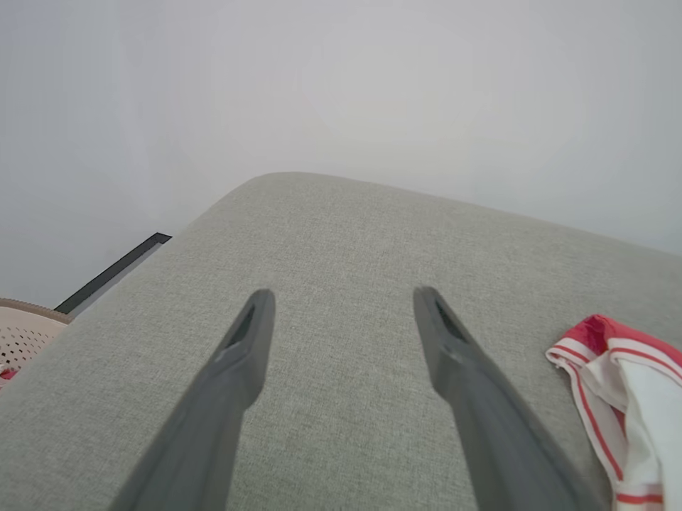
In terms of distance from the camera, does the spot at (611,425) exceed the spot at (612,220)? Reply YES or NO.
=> NO
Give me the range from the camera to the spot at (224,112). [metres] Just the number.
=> 0.69
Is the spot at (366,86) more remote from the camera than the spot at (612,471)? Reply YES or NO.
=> YES
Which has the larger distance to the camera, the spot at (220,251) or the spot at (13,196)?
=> spot at (13,196)
